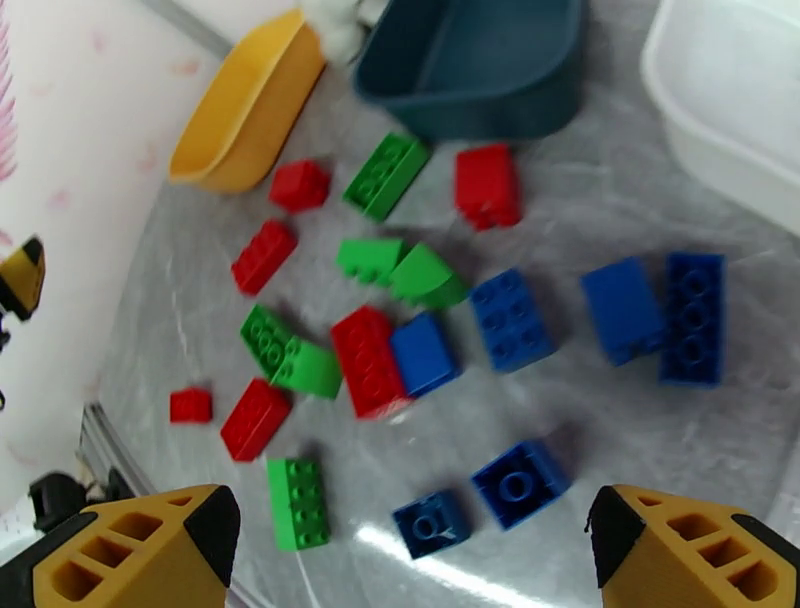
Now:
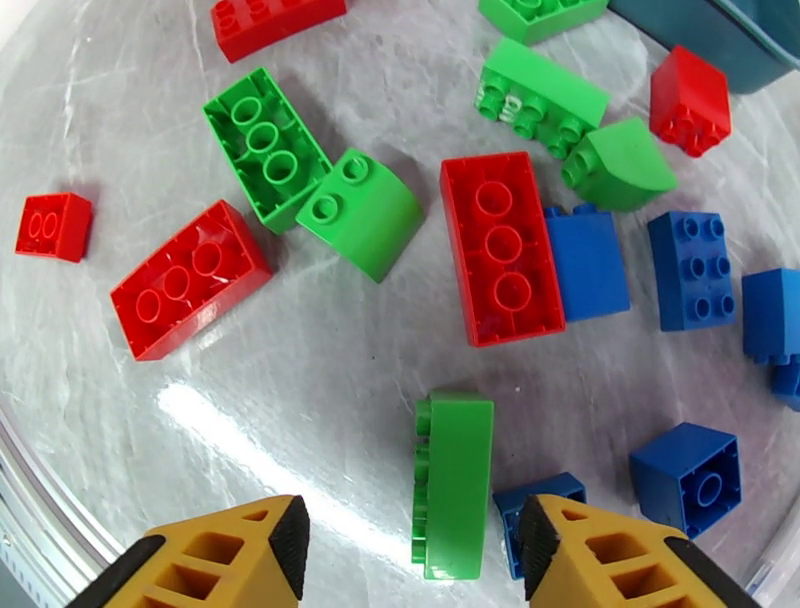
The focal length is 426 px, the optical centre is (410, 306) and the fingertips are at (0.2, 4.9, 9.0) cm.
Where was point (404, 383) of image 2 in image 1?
[355, 449]
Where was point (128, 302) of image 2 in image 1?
[227, 435]
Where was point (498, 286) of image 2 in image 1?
[365, 385]
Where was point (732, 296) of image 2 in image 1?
[532, 327]
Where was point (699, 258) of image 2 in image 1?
[488, 316]
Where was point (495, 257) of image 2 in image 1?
[362, 369]
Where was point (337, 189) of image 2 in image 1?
[289, 359]
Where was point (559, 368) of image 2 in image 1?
[434, 421]
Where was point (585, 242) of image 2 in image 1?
[414, 339]
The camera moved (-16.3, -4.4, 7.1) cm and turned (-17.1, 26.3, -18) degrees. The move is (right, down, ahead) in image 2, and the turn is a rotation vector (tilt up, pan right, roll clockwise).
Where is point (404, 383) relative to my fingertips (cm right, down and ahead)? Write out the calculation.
In image 1: (355, 449)
Lens distortion: small
With the camera's turn undone = (355, 449) rotated by (17.1, -26.3, 18) degrees = (107, 270)
Disparity in x = 107 - 404 = -297 px
Pixels from centre = 107 - 410 = -303 px
Depth = (focal length * move right - pixels from centre * move ahead) / disparity = (426 * (-16.3) - (-303) * 7.1) / (-297) = (-6943.8 - (-2151.3)) / (-297) = -4792.5 / (-297) = 16.1 cm
Right of the camera = (x - centre x) * depth / focal length = (404 - 410) * 16.1 / 426 = -0.2 cm
Down from the camera = (y - centre y) * depth / focal length = (383 - 306) * 16.1 / 426 = 2.9 cm
From the fingertips = (right, down, depth) - fingertips = (-0.2, 2.9, 16.1) - (0.2, 4.9, 9.0) = (-0.4, -2.0, 7.1) cm
Is that point where the fingertips would close? no
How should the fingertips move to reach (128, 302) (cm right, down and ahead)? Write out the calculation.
In image 1: (227, 435)
Lens distortion: small
With the camera's turn undone = (227, 435) rotated by (17.1, -26.3, 18) degrees = (-102, 204)
Disparity in x = -102 - 128 = -230 px
Pixels from centre = -102 - 410 = -512 px
Depth = (focal length * move right - pixels from centre * move ahead) / disparity = (426 * (-16.3) - (-512) * 7.1) / (-230) = (-6943.8 - (-3635.2)) / (-230) = -3308.6 / (-230) = 14.4 cm
Right of the camera ≈ -11.6 cm
Down from the camera ≈ -0.2 cm
From the fingertips = (right, down, depth) - fingertips = (-11.6, -0.2, 14.4) - (0.2, 4.9, 9.0) = (-11.8, -5.1, 5.4) cm
Is that point where the fingertips would close? no
